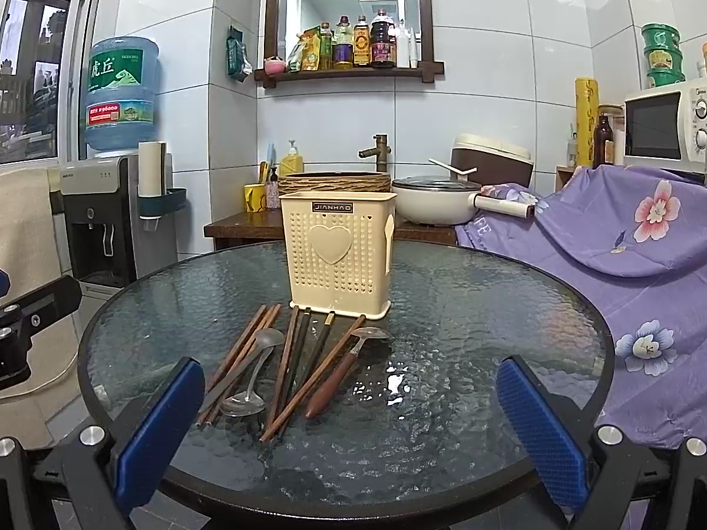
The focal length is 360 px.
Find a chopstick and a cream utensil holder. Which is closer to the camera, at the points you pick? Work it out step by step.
Chopstick: pixel (307, 387), depth ≈ 31.2 cm
Cream utensil holder: pixel (340, 235), depth ≈ 44.6 cm
Depths: 31.2 < 44.6
Answer: chopstick
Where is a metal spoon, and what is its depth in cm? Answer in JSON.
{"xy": [245, 403], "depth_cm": 29.2}
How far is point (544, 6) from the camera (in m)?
1.132
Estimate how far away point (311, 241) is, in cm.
46.1
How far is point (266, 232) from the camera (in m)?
1.100
